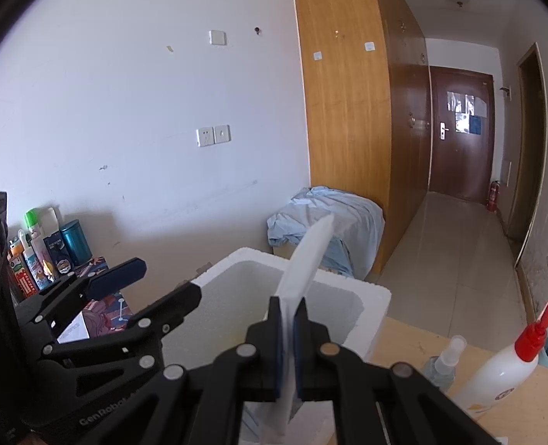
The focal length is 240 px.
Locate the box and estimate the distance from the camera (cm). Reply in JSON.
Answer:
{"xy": [370, 300], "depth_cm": 17.1}

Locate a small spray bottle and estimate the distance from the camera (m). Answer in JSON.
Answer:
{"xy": [446, 362], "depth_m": 0.146}

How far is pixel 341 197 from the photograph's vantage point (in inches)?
58.01

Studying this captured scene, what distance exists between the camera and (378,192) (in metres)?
1.38

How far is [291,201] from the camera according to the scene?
61.13 inches

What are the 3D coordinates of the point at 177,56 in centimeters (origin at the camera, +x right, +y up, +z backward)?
(-42.7, 73.3, -78.0)

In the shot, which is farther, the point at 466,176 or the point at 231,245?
the point at 466,176

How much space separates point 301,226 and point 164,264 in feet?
2.36

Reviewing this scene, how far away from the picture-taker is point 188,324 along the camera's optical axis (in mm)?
202

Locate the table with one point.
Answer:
(517, 424)

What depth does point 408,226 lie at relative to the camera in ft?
7.09

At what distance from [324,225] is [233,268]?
0.438ft

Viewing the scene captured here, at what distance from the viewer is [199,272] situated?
3.738 ft

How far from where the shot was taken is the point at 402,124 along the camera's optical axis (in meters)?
1.37

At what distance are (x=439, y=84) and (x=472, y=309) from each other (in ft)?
10.47

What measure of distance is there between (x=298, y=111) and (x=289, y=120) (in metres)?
0.12

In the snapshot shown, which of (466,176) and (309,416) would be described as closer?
(309,416)

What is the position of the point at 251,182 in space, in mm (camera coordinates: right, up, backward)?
(-122, 218, -1288)

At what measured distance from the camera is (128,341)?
86 mm

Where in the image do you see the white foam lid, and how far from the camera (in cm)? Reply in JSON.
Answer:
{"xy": [308, 257], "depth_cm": 12.7}

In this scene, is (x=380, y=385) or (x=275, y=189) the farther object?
(x=275, y=189)
